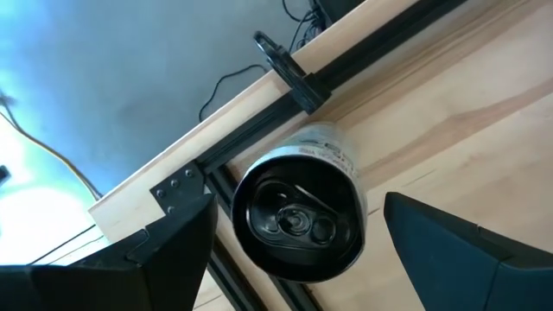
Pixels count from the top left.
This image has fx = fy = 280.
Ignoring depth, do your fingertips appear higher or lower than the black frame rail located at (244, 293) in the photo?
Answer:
higher
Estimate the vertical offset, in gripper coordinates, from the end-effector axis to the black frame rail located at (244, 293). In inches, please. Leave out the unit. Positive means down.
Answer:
6.9
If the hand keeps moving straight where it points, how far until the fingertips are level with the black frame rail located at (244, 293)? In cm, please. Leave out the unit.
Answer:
12.7
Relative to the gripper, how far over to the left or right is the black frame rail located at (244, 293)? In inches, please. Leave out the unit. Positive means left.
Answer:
1.8
